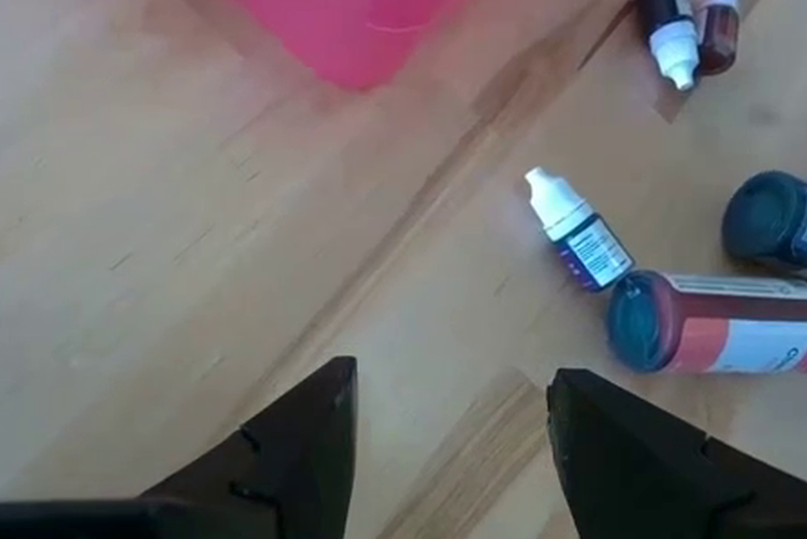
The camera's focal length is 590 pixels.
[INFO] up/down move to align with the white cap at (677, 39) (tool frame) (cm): up: 6.9
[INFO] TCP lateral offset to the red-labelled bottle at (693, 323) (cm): right: 7.9
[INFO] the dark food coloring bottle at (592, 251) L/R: right
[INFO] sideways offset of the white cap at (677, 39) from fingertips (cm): right: 9.9
